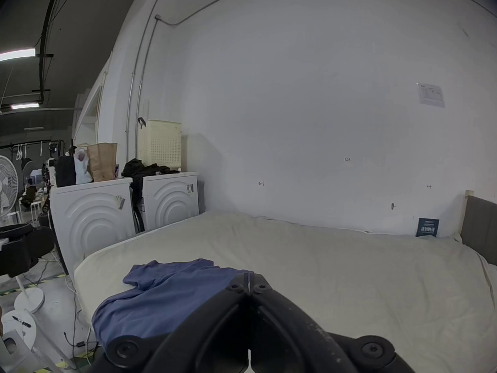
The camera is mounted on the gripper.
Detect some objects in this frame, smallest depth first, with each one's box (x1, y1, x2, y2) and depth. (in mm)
- blue shirt: [92, 259, 244, 349], 446 mm
- brown paper bag: [87, 143, 117, 182], 846 mm
- black cloth: [122, 159, 179, 209], 1246 mm
- white washing machine: [139, 172, 199, 231], 1295 mm
- cream plastic basket: [137, 120, 181, 169], 1426 mm

